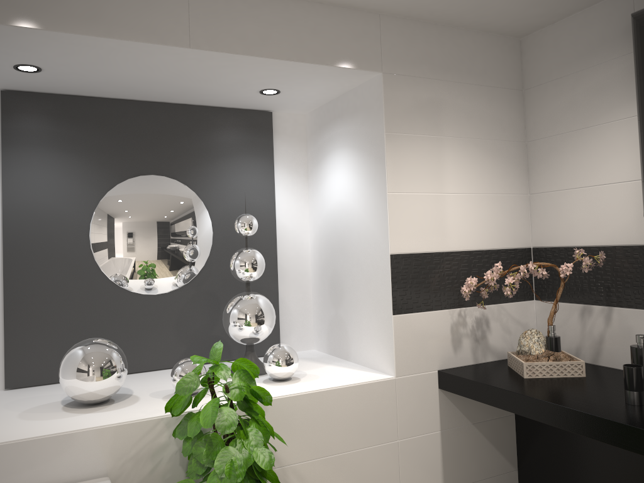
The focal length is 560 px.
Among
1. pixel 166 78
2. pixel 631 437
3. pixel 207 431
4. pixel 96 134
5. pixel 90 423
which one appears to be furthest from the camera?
pixel 96 134

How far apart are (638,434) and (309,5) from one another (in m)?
2.04

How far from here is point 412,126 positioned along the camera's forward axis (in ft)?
8.68

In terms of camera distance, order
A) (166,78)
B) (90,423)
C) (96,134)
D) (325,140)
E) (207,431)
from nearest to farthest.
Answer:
(90,423) < (207,431) < (166,78) < (96,134) < (325,140)

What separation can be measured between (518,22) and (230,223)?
1.81 metres

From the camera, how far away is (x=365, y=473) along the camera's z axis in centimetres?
243

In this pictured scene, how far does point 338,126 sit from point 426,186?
62cm

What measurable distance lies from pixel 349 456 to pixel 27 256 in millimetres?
1735

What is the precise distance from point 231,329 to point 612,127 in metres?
1.99

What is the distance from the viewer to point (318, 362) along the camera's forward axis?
114 inches

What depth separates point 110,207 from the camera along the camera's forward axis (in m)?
2.77

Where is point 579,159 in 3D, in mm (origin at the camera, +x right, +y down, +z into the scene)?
(1240, -307, 2684)

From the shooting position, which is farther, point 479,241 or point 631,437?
point 479,241

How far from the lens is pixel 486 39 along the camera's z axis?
114 inches

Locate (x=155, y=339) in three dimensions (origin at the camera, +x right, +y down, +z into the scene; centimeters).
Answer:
(-85, 59, 286)

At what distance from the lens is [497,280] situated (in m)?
2.83

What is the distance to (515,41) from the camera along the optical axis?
2980 mm

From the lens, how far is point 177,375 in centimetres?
229

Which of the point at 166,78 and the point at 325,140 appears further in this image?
the point at 325,140

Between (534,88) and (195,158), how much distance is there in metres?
1.83

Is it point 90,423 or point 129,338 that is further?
point 129,338

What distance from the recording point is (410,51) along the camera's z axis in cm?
266

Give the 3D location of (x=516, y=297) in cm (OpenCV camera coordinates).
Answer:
(100, 38, 288)
